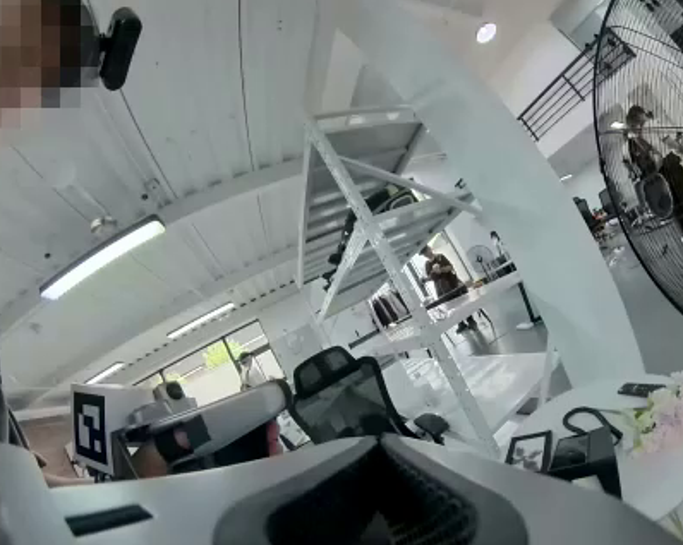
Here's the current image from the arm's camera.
nearer to lens (pixel (249, 175) / the phone at (592, 451)) ... The phone at (592, 451)
pixel (241, 206) depth ... 275.2 centimetres
direct distance the phone at (592, 451)–pixel (484, 398) ... 72.3 centimetres
pixel (249, 184) camera depth ... 236.5 centimetres
sensor-to-pixel (539, 228) distance ... 70.4 centimetres
